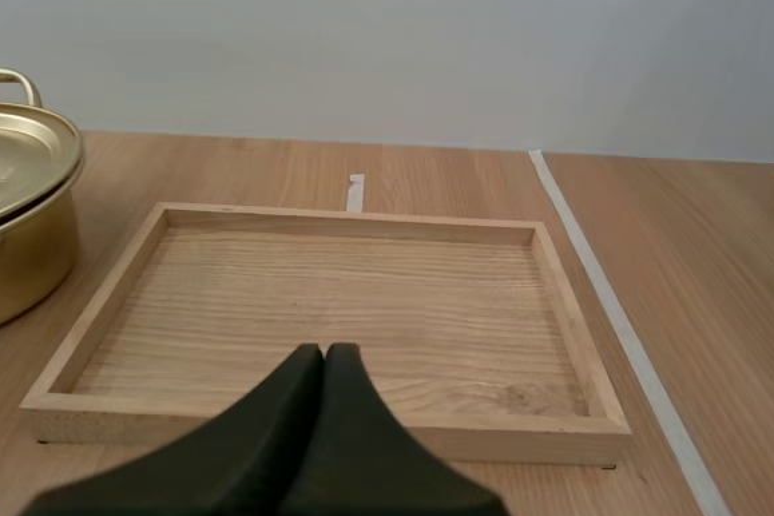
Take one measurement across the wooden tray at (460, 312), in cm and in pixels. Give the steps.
Actual size ≈ 26.0 cm
Opposite edges: (76, 321), (593, 343)
Size in pixels = √((593 - 76)² + (343 - 321)²) = 517 px
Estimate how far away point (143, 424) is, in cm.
22.1
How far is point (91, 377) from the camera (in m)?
0.248
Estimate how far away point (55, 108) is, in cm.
46.4
